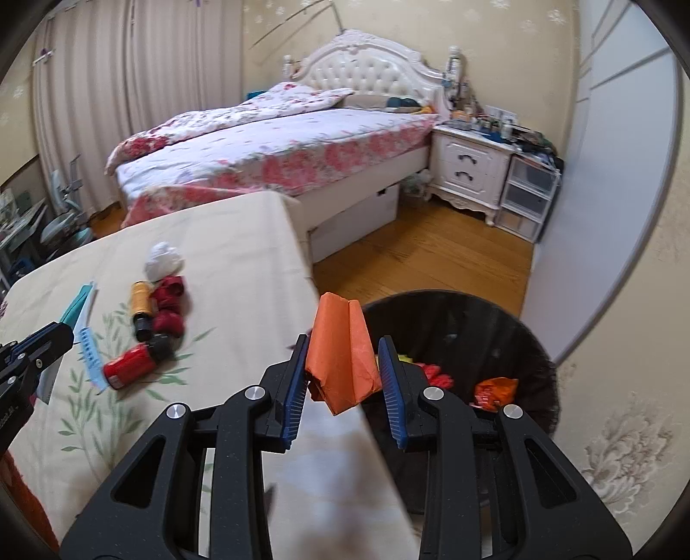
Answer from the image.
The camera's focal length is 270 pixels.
Find the depth of the spot at pixel column 164, row 272. Roughly is fine.
25 centimeters.
Depth estimate for the spot at pixel column 444, row 232, please. Roughly is fine.
149 centimeters.
Which object has the greater depth, the spot at pixel column 343, row 340 or the spot at pixel column 413, row 388?
The spot at pixel column 343, row 340.
How far is the spot at pixel column 343, row 340 from the spot at pixel column 420, row 111? Roughly is fine.
200 centimeters.
